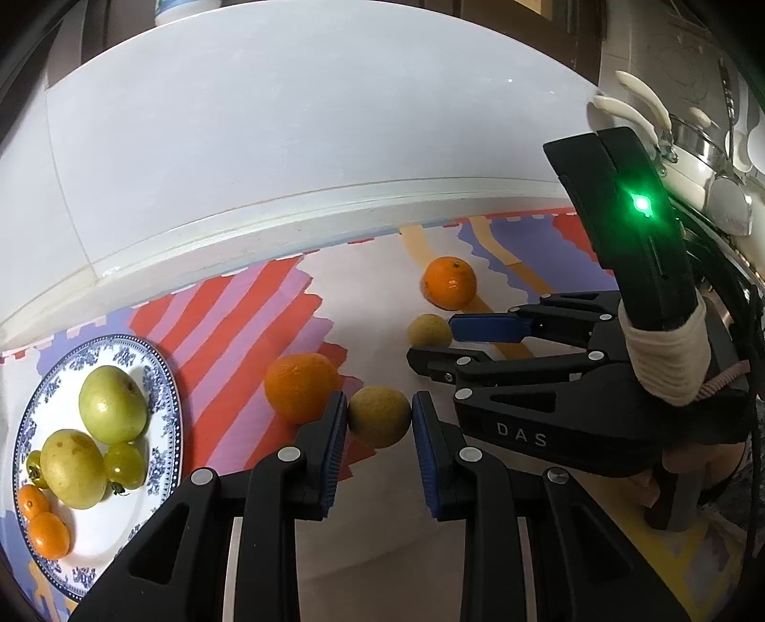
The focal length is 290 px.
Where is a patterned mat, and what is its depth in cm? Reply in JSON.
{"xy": [230, 335], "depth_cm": 19.5}
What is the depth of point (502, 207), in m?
0.317
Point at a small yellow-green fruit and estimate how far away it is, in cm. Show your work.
Pixel: (379, 415)
Endpoints: (380, 385), (380, 449)
Apparent span = 449 − 385 = 64 px
Actual span ≈ 2.6 cm
Depth = focal length × actual span / apparent span = 290 × 2.6 / 64 = 11.8 cm
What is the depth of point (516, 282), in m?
0.253
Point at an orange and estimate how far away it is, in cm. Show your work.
Pixel: (300, 386)
Endpoints: (267, 400), (338, 374)
Apparent span = √((338 − 267)² + (400 − 374)²) = 76 px
Actual span ≈ 3.8 cm
Depth = focal length × actual span / apparent span = 290 × 3.8 / 76 = 14.5 cm
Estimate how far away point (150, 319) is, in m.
0.197
